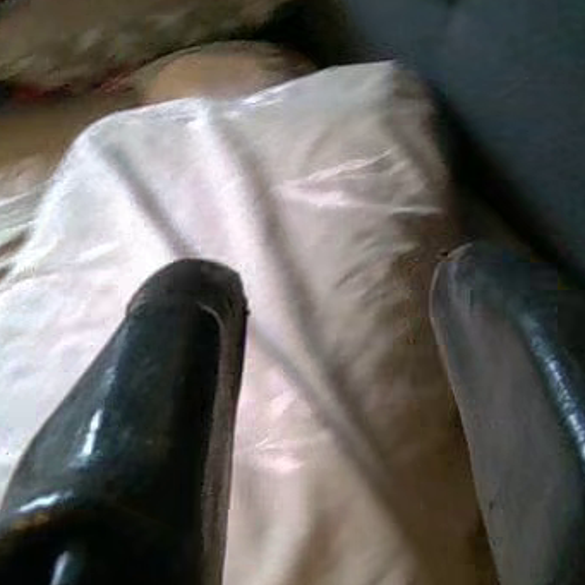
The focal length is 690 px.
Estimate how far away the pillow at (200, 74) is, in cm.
88.5
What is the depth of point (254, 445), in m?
0.344
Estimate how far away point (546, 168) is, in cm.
52.2
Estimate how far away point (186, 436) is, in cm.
6.3
